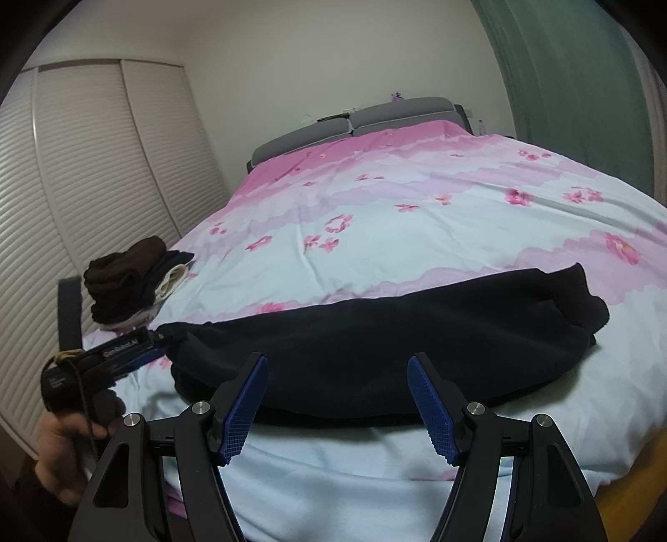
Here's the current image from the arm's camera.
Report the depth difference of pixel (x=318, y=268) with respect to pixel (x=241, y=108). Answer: Looks like -59 in.
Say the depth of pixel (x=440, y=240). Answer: It's 15 in away.
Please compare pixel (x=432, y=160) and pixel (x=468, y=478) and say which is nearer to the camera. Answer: Pixel (x=468, y=478) sits closer.
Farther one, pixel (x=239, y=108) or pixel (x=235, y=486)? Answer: Pixel (x=239, y=108) is the more distant one.
